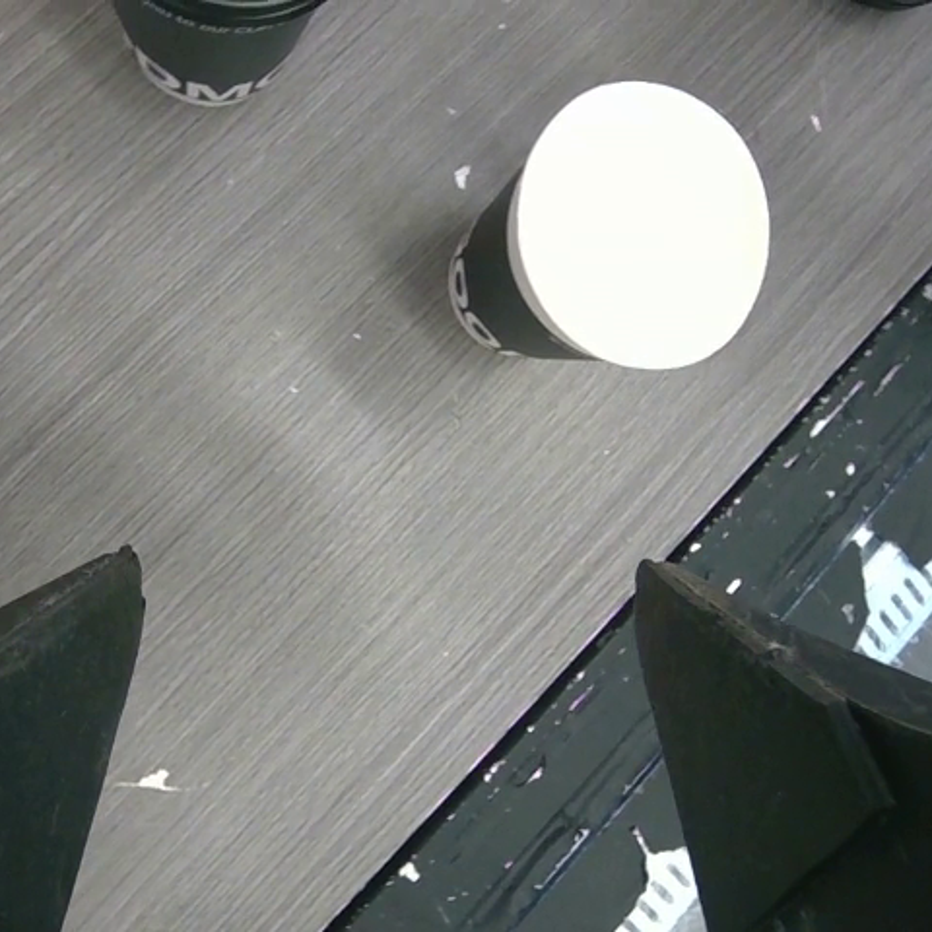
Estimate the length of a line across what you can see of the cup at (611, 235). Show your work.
Physical size ≈ 8.5 cm
Edges: (598, 360), (628, 82)
Size in pixels = √((628 - 598)² + (360 - 82)²) = 280 px
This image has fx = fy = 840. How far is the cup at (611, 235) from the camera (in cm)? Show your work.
Distance = focal length × physical size / size in pixels = 840 × 8.5 / 280 = 25.5 cm
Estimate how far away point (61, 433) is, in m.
0.32
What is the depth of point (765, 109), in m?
0.40
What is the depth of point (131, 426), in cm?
32.7
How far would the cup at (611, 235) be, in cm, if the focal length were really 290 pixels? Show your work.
Distance = focal length × physical size / size in pixels = 290 × 8.5 / 280 = 8.8 cm
